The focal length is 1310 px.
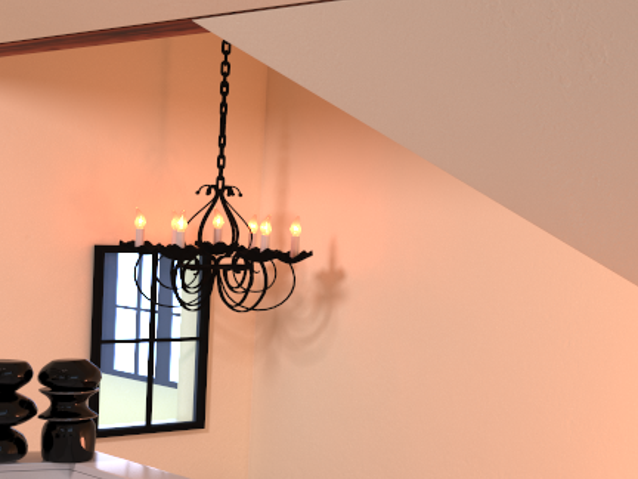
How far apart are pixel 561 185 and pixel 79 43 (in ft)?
4.69

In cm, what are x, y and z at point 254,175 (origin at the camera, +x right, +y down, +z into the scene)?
(-22, -23, 473)

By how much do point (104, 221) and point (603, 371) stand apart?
5.68ft

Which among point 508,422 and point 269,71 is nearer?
point 508,422

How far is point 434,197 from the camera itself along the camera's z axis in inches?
160

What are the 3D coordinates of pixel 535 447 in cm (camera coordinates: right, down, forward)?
(63, 60, 373)

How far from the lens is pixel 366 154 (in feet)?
14.2

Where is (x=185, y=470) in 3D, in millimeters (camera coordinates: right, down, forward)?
(-465, 809, 4610)

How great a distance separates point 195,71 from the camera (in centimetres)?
456

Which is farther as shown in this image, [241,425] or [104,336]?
[241,425]

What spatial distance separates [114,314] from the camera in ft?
14.4

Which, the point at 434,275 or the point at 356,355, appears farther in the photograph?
the point at 356,355

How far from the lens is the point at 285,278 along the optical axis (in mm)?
4630

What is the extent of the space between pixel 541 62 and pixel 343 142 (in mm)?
2304

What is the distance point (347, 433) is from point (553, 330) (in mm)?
969

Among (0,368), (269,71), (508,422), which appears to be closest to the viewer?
(0,368)

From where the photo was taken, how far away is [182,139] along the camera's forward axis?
14.9ft

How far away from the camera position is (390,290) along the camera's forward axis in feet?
13.8

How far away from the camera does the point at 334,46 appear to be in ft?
8.10

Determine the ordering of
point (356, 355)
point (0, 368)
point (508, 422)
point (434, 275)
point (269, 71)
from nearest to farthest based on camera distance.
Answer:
point (0, 368), point (508, 422), point (434, 275), point (356, 355), point (269, 71)

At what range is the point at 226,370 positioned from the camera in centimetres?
469

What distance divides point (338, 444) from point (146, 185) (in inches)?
42.2

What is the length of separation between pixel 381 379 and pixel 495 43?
2.21 m
